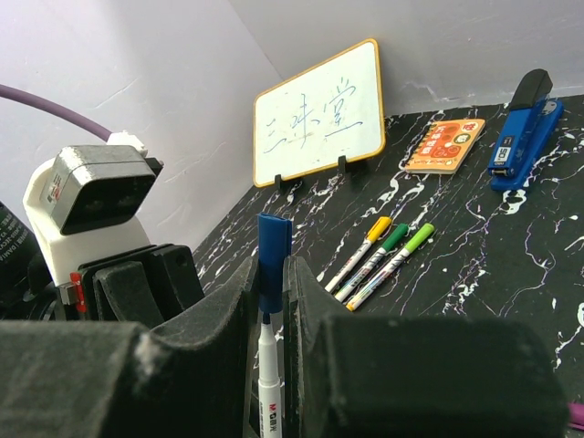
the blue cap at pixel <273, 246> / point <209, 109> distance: 71.4 centimeters.
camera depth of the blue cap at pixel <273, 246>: 14.2 centimeters.
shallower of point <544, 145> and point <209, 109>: Point <544, 145>.
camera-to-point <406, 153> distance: 56.6 centimeters.
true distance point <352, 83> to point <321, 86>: 7.0 centimeters.
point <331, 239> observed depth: 52.8 centimeters.
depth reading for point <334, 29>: 65.4 centimeters.
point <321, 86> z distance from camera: 66.7 centimeters.
